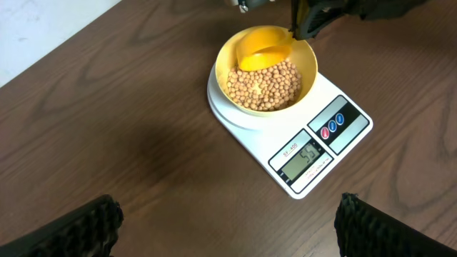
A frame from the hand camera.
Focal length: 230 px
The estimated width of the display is 2.1 centimetres.
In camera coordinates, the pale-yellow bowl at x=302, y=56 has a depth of 29.0 centimetres.
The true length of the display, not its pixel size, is 5.2 centimetres.
